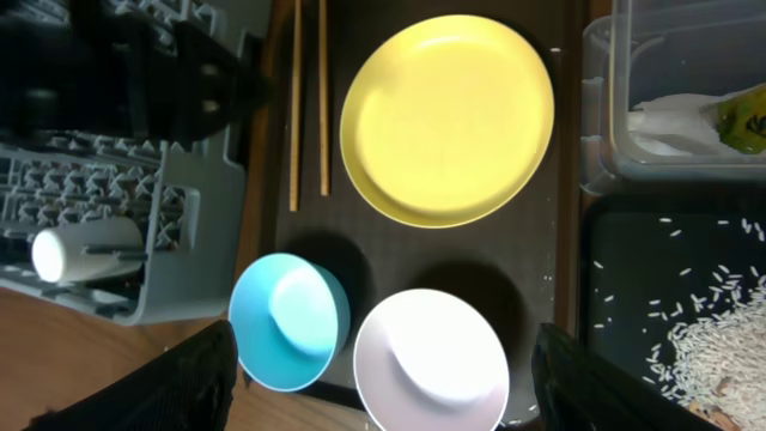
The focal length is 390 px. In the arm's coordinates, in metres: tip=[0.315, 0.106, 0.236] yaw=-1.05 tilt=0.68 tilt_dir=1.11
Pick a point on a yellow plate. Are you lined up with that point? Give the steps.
Yellow plate: at (448, 117)
Going straight down, the gripper lands at: (503, 291)
Gap right in the picture ≈ -0.041 m
Gap up in the picture ≈ 0.152 m
Picture right, in the arm's axes = (cos(yaw), sin(yaw)) = (cos(-1.05), sin(-1.05)) = (0.498, -0.867)
Picture up, in the arm's axes = (-sin(yaw), cos(yaw)) = (0.867, 0.498)
Move = gap right · picture right + gap up · picture up = -0.041 · (0.498, -0.867) + 0.152 · (0.867, 0.498) = (0.111, 0.111) m
Target = tip + move = (0.315, 0.106) + (0.111, 0.111) = (0.426, 0.217) m
Distance to move = √(0.111² + 0.111²) = 0.157 m
Lined up (within 0.02 m)? 0.157 ≥ 0.02, so no
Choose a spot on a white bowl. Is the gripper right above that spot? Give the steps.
White bowl: at (432, 376)
Going straight down, the gripper lands at: (503, 291)
Gap right in the picture ≈ -0.057 m
Gap up in the picture ≈ -0.071 m
Picture right, in the arm's axes = (cos(yaw), sin(yaw)) = (cos(-1.05), sin(-1.05)) = (0.498, -0.867)
Picture up, in the arm's axes = (-sin(yaw), cos(yaw)) = (0.867, 0.498)
Move = gap right · picture right + gap up · picture up = -0.057 · (0.498, -0.867) + (-0.071) · (0.867, 0.498) = (-0.090, 0.014) m
Target = tip + move = (0.315, 0.106) + (-0.090, 0.014) = (0.225, 0.120) m
Distance to move = √((-0.090)² + 0.014²) = 0.091 m
Lined up (within 0.02 m)? 0.091 ≥ 0.02, so no
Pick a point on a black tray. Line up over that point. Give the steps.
Black tray: at (485, 261)
Going straight down, the gripper lands at: (503, 291)
Gap right in the picture ≈ -0.013 m
Gap up in the picture ≈ 0.024 m
Picture right, in the arm's axes = (cos(yaw), sin(yaw)) = (cos(-1.05), sin(-1.05)) = (0.498, -0.867)
Picture up, in the arm's axes = (-sin(yaw), cos(yaw)) = (0.867, 0.498)
Move = gap right · picture right + gap up · picture up = -0.013 · (0.498, -0.867) + 0.024 · (0.867, 0.498) = (0.014, 0.023) m
Target = tip + move = (0.315, 0.106) + (0.014, 0.023) = (0.329, 0.129) m
Distance to move = √(0.014² + 0.023²) = 0.027 m
Lined up already (within 0.02 m)? 0.027 ≥ 0.02, so no
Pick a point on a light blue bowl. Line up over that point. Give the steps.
Light blue bowl: at (289, 309)
Going straight down, the gripper lands at: (503, 291)
Gap right in the picture ≈ -0.209 m
Gap up in the picture ≈ -0.025 m
Picture right, in the arm's axes = (cos(yaw), sin(yaw)) = (cos(-1.05), sin(-1.05)) = (0.498, -0.867)
Picture up, in the arm's axes = (-sin(yaw), cos(yaw)) = (0.867, 0.498)
Move = gap right · picture right + gap up · picture up = -0.209 · (0.498, -0.867) + (-0.025) · (0.867, 0.498) = (-0.126, 0.169) m
Target = tip + move = (0.315, 0.106) + (-0.126, 0.169) = (0.189, 0.275) m
Distance to move = √((-0.126)² + 0.169²) = 0.211 m
Lined up already (within 0.02 m)? 0.211 ≥ 0.02, so no
